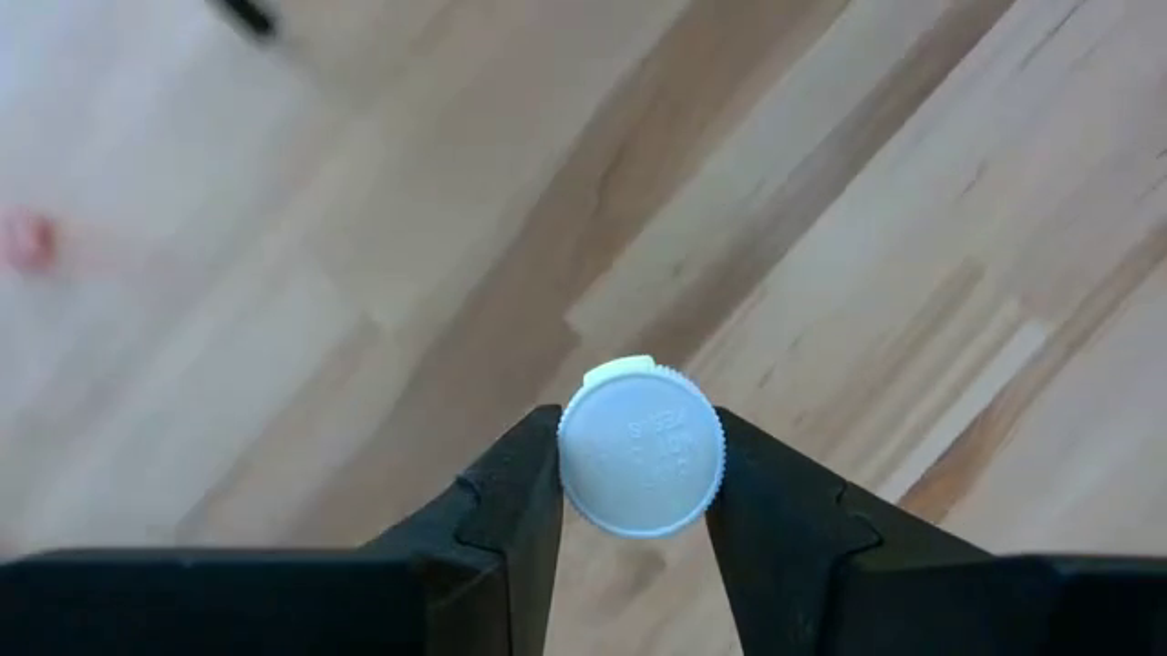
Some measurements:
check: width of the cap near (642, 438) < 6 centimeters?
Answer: yes
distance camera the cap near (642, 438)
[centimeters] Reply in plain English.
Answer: Looks like 8.7 centimeters.
